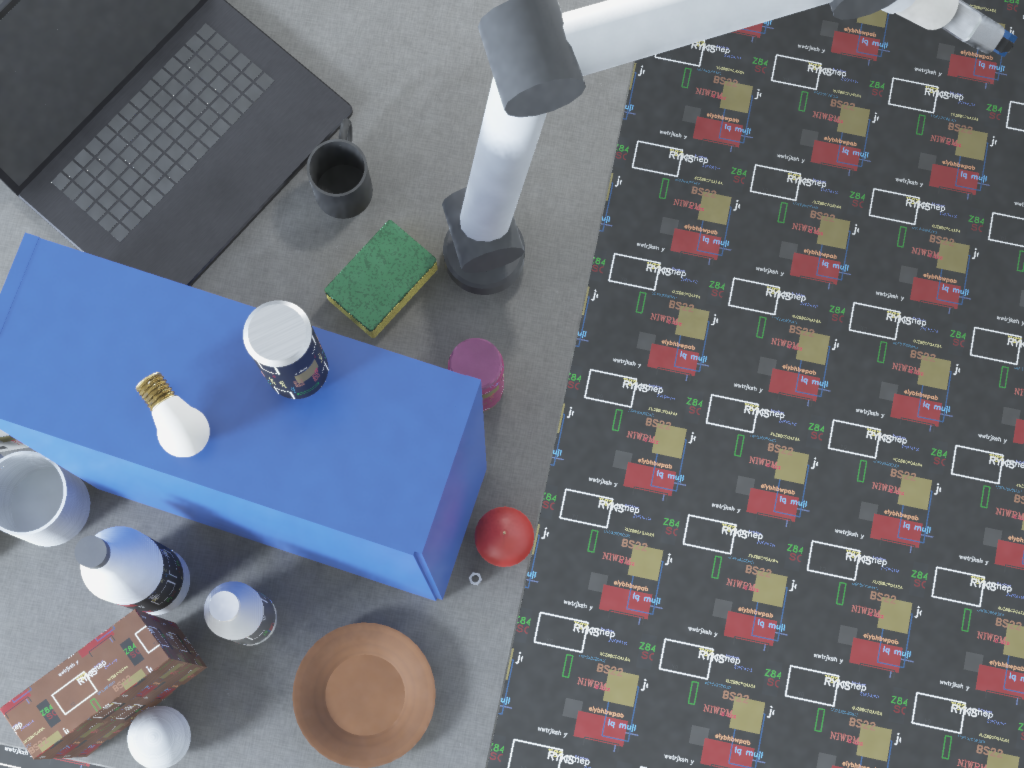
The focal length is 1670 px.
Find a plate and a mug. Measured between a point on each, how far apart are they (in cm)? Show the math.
Plate: pixel (364, 695), depth ≈ 182.8 cm
Mug: pixel (340, 175), depth ≈ 195.1 cm
Offset in the image plane ≈ 58.7 cm
Depth offset = 195.1 - 182.8 = 12.3 cm
Total distance = √(offset in the image plane² + depth offset²) = √(58.7² + 12.3²) = 60.0 cm
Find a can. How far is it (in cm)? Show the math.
Position in the image: (286, 349)
Edge pixels: (257, 364), (315, 335)
Span in pixels = √((315 - 257)² + (364 - 335)²) = 65 px
Real span ≈ 5.0 cm
Distance from the camera = focal length × real span / span in pixels = 1670 × 5.0 / 65 = 128.5 cm
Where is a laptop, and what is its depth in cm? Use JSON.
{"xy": [152, 125], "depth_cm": 195.4}
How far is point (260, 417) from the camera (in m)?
1.409
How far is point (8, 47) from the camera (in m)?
1.809
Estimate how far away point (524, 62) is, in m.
1.364
